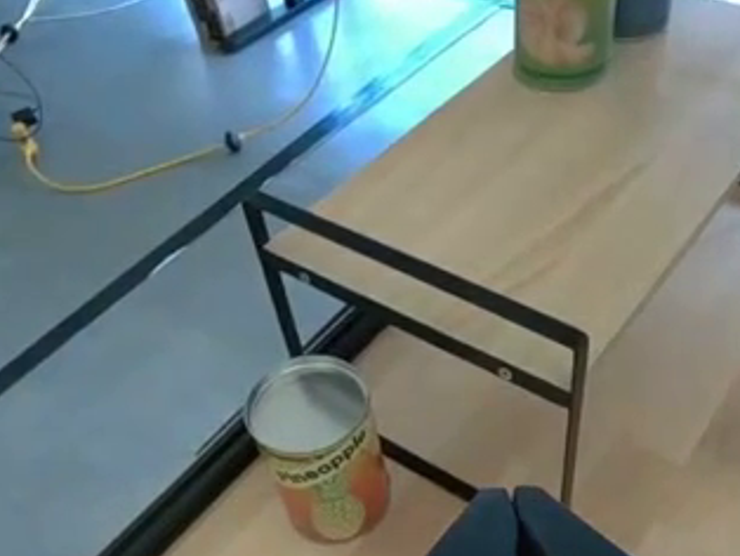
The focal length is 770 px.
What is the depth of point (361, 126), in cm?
231.9
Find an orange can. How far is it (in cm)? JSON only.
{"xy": [309, 415], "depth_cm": 41.4}
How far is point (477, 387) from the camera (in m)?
0.543
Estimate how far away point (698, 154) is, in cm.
45.6
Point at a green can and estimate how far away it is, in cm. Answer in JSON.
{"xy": [550, 45], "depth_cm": 49.6}
